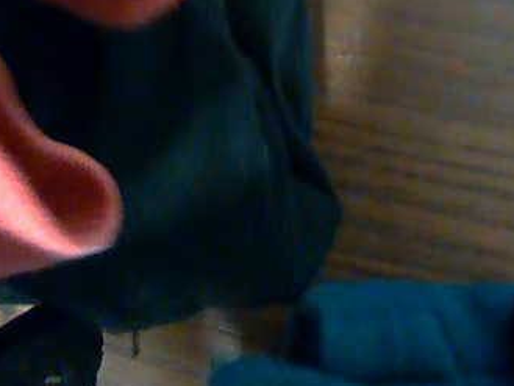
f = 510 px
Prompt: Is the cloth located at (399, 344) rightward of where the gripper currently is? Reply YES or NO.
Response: YES

